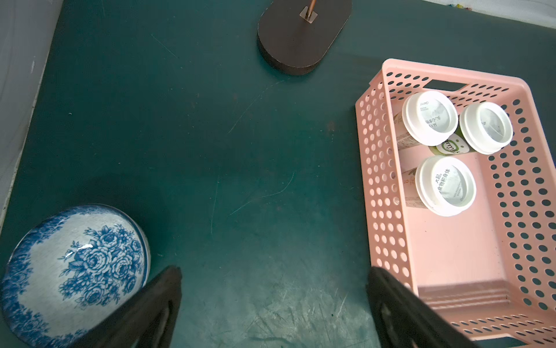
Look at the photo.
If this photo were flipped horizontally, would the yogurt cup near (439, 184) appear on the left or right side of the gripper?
left
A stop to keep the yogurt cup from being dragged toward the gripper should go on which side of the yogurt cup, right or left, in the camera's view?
left
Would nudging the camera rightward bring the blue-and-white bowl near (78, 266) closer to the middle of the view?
no
